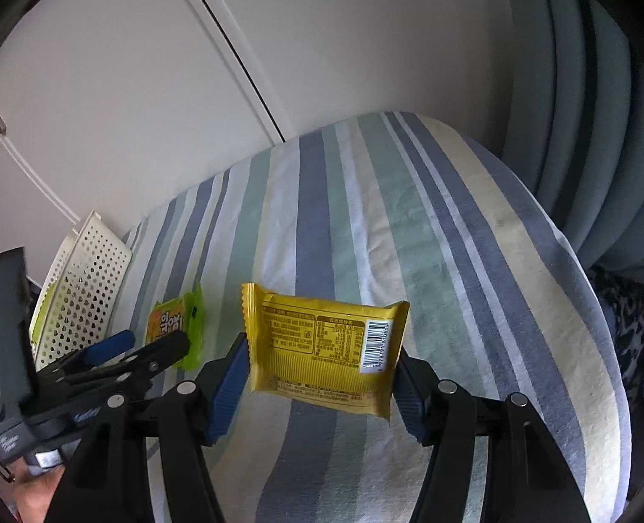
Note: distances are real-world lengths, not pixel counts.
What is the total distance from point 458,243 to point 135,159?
0.440 m

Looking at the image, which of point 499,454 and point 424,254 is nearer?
point 499,454

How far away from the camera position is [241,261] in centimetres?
23.4

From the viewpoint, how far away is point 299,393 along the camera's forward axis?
0.101m

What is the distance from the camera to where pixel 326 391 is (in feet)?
0.324

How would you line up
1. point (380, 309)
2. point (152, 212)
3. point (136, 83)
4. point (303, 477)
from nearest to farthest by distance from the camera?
point (380, 309)
point (303, 477)
point (136, 83)
point (152, 212)

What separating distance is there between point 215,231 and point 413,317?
229 millimetres

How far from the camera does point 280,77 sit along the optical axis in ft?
0.865

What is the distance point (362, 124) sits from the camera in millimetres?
298

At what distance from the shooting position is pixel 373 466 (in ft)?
0.357

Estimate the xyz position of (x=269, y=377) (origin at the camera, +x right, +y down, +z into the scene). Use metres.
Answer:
(-0.023, 0.051, 0.105)

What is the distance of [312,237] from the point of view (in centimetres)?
21.9

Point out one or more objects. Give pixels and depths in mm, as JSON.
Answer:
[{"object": "yellow snack pack", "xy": [326, 354], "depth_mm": 99}, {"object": "striped cloth", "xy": [443, 266], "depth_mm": 163}]

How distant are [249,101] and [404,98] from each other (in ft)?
0.689

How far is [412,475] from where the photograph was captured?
0.323 feet

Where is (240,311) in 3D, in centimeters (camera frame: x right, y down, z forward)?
(-6.6, 4.0, 20.2)

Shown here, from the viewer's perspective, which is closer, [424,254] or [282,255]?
[424,254]

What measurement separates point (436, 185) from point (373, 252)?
87 mm
